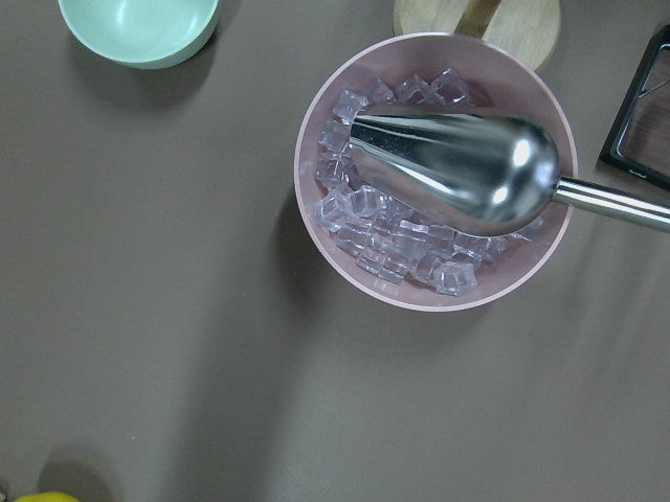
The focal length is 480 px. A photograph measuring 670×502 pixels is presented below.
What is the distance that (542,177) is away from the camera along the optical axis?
320mm

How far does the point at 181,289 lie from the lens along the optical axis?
1.409ft

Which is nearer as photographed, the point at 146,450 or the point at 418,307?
the point at 418,307

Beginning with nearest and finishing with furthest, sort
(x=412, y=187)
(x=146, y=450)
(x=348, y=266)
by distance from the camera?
1. (x=412, y=187)
2. (x=348, y=266)
3. (x=146, y=450)

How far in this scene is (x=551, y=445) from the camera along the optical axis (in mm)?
422

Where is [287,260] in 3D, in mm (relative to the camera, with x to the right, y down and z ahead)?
(-44, 10, 431)

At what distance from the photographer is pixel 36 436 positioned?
1.382ft

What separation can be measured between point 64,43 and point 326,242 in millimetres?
314

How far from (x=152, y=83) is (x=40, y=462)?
0.350 m

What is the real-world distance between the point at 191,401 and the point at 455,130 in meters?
0.313

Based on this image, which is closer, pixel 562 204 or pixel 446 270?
pixel 562 204

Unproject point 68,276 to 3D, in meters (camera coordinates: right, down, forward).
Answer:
(-0.238, 0.024, 0.430)

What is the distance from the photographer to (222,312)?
0.428 m

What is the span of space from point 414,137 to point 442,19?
0.542 feet

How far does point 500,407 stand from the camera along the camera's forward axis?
0.424 meters

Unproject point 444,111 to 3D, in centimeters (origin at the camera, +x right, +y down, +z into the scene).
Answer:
(7.6, -9.8, 34.2)

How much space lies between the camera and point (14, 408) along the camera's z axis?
1.387 feet

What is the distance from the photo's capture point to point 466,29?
0.432 meters

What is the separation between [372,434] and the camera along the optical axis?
16.63 inches

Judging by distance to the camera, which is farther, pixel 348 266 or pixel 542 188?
pixel 348 266

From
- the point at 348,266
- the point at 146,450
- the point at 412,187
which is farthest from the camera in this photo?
the point at 146,450

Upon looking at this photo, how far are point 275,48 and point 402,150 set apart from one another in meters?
0.183

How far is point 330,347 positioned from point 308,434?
77 millimetres
